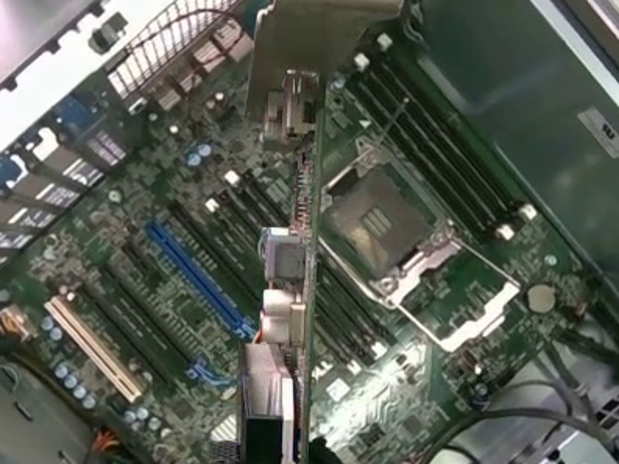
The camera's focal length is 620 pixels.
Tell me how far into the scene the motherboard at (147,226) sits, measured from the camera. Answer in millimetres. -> 396
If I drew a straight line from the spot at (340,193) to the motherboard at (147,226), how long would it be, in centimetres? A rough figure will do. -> 13
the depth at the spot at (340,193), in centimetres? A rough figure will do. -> 42
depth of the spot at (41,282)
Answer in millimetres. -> 388
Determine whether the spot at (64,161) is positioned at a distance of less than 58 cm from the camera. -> Yes
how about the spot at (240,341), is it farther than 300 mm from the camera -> Yes
